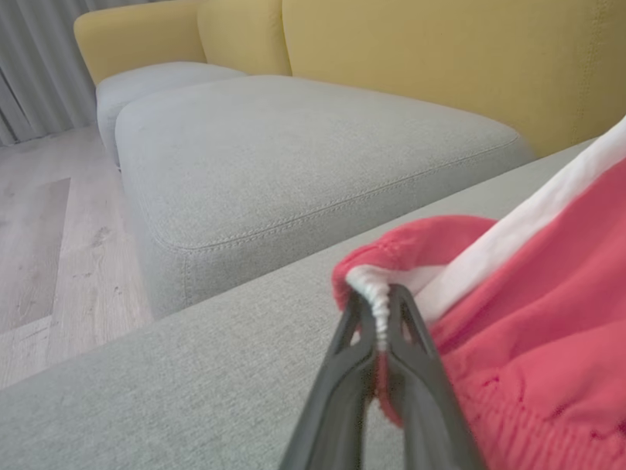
Operator: Please tell me the depth of the spot at (466, 296) as seen from the camera. A rough figure will do. Reply in plain English.
Robot: The depth is 12 cm.
Operator: distance from camera to the spot at (416, 354)? A rough figure will do. Reply in plain English.
Robot: That's 8 cm.
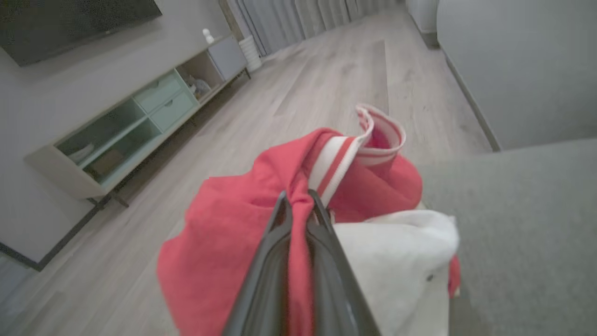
Operator: Please tell me the depth of the low TV stand @ (131, 126) as seen from the camera. A rough figure will do. Reply in plain English.
Robot: The depth is 146 cm.
Operator: distance from camera to the spot at (163, 47)? A rough figure will do. Reply in plain English.
Robot: That's 202 cm.
